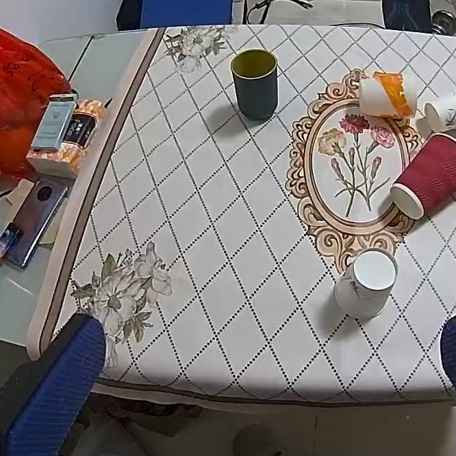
Could you tell me the width of the white cup at <364, 287>? Answer: The white cup at <364, 287>: about 0.060m.
Which is nearer to the camera, would you say: the white cup at <364, 287> or the diamond-pattern cloth? Answer: The white cup is the nearer one.
how far is the white cup at <364, 287> from the diamond-pattern cloth at <250, 324> in real life Answer: Estimated: 0.163m.
